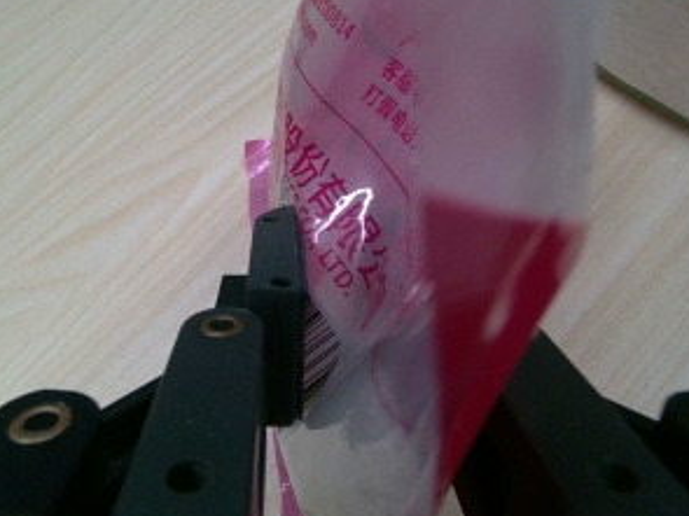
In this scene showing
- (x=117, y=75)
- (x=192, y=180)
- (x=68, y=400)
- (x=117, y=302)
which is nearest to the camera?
(x=68, y=400)

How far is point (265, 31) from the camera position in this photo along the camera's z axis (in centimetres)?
22.9

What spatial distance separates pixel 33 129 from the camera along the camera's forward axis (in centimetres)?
22.1

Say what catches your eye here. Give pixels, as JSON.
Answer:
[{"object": "bag", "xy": [435, 122]}]

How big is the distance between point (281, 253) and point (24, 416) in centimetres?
4.8

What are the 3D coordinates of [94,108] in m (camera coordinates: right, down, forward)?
(-0.115, -0.069, 0.221)

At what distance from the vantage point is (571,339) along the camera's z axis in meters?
0.14

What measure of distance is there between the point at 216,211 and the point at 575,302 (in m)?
0.12

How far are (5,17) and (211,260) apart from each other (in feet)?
0.81

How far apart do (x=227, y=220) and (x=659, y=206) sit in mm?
132

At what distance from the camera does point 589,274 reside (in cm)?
14.4

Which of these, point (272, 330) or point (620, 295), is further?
point (620, 295)

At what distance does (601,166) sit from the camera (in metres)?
0.16

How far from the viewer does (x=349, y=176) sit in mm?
95

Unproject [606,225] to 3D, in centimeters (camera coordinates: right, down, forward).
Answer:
(7.4, -0.9, 15.1)

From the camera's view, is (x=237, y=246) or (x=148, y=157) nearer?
(x=237, y=246)

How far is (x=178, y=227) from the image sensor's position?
0.18m

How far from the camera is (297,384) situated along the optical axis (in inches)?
3.41
